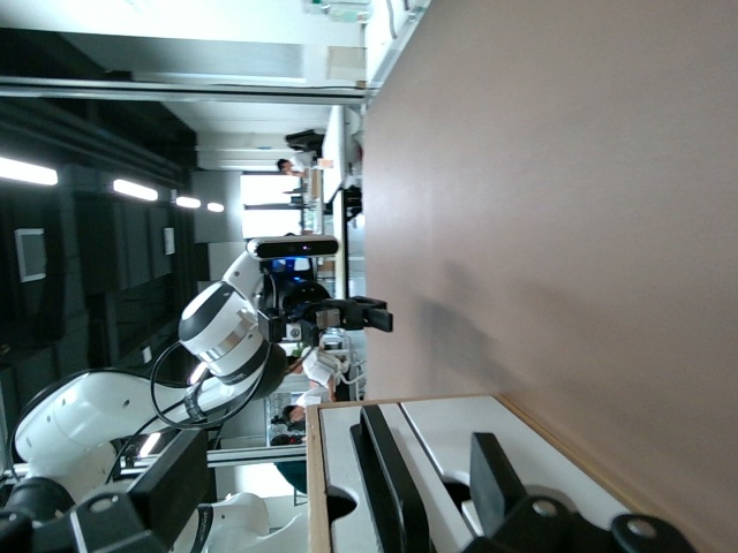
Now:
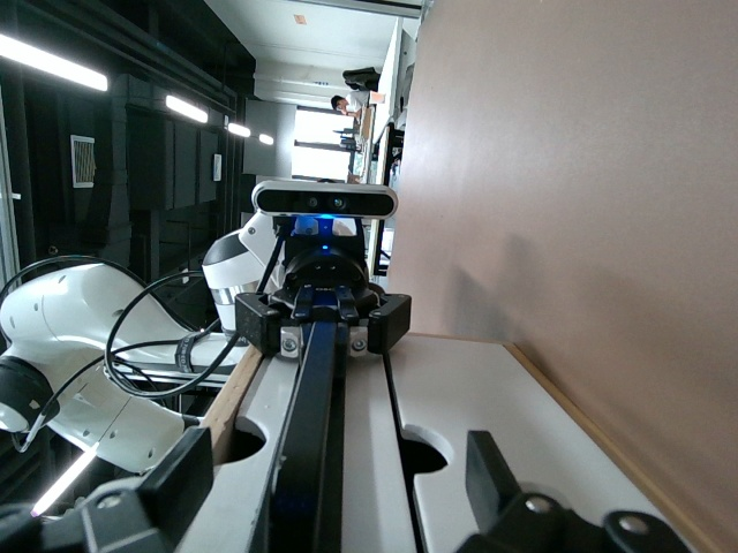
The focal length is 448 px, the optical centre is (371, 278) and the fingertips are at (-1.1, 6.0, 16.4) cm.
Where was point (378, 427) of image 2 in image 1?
[427, 477]
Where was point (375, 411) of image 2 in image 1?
[420, 466]
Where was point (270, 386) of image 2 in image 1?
[338, 459]
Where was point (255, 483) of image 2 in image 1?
[365, 528]
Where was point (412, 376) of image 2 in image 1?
[428, 425]
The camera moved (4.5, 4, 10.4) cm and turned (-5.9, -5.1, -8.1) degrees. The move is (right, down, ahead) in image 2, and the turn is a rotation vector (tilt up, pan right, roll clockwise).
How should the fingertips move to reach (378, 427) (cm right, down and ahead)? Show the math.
In image 1: (427, 477)
Lens distortion: small
Without the rotation = (427, 477) rotated by (5.9, 5.1, 8.1) degrees = (440, 435)
Disparity in x = 440 - 378 = 62 px
Pixels from centre = 440 - 371 = 69 px
Depth = (focal length · move right - pixels from centre · move ahead) / disparity = (448 · 4.5 - 69 · 10.4) / 62 = (2016 - 717.6) / 62 = 1298.4 / 62 = 20.9 cm
Right of the camera = (x - centre x) · depth / focal length = (378 - 371) · 20.9 / 448 = 0.3 cm
Down from the camera = (y - centre y) · depth / focal length = (427 - 278) · 20.9 / 448 = 7.0 cm
Offset = (right, down, depth) - fingertips = (0.3, 7.0, 20.9) - (-1.1, 6.0, 16.4) = (1.4, 1.0, 4.5) cm
Between the fingers? no
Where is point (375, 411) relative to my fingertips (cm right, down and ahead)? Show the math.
In image 1: (420, 466)
Lens distortion: small
Without the rotation = (420, 466) rotated by (5.9, 5.1, 8.1) degrees = (435, 423)
Disparity in x = 435 - 375 = 60 px
Pixels from centre = 435 - 371 = 64 px
Depth = (focal length · move right - pixels from centre · move ahead) / disparity = (448 · 4.5 - 64 · 10.4) / 60 = (2016 - 665.6) / 60 = 1350.4 / 60 = 22.5 cm
Right of the camera = (x - centre x) · depth / focal length = (375 - 371) · 22.5 / 448 = 0.2 cm
Down from the camera = (y - centre y) · depth / focal length = (411 - 278) · 22.5 / 448 = 6.7 cm
Offset = (right, down, depth) - fingertips = (0.2, 6.7, 22.5) - (-1.1, 6.0, 16.4) = (1.3, 0.7, 6.1) cm
Between the fingers? no
